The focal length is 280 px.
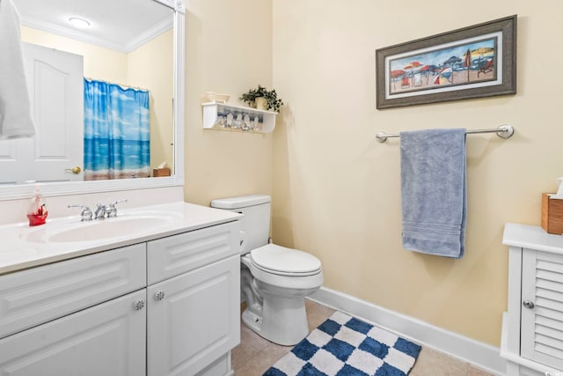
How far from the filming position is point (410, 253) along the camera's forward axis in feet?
5.62

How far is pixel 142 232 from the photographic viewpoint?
1047 mm

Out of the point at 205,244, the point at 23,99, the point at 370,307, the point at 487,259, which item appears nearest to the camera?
the point at 23,99

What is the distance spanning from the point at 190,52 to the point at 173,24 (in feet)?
0.55

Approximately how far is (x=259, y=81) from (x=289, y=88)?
25cm

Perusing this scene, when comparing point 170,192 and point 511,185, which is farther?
point 170,192

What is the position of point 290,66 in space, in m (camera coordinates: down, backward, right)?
(-0.96, -2.22, 0.07)

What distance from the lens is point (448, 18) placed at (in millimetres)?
1529

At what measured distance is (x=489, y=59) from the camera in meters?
1.41

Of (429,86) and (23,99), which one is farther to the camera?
(429,86)

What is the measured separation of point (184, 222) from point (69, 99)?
79 centimetres

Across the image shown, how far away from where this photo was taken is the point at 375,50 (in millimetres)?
1788

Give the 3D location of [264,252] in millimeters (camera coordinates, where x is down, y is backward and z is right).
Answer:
(423, -1841, -113)

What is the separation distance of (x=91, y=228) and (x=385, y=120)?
1697mm

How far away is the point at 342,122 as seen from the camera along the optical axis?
6.43ft

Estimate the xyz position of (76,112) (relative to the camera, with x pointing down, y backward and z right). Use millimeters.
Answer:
(-358, -1322, -968)

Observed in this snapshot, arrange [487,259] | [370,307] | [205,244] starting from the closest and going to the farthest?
[205,244], [487,259], [370,307]

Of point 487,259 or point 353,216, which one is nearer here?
point 487,259

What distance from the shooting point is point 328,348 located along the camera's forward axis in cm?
161

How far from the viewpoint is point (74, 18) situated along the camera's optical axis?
1.30 m

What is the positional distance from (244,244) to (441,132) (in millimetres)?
1349

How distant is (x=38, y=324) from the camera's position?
0.80m

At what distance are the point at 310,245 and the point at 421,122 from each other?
1.17 metres
